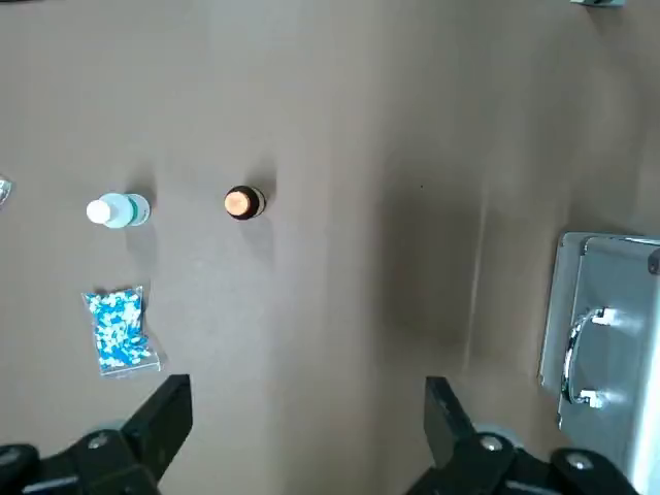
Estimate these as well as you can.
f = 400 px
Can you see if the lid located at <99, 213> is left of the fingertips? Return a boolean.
True

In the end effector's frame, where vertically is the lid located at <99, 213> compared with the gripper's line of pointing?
In the wrist view, the vertical jog that puts the tool tip in line with the lid located at <99, 213> is 5.6 cm up.

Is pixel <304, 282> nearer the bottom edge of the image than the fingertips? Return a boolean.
False.

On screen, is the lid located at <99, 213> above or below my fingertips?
The lid located at <99, 213> appears above the fingertips in the shot.

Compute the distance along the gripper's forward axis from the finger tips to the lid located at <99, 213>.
The forward distance from the fingertips along the approach axis to the lid located at <99, 213> is 33.8 cm.

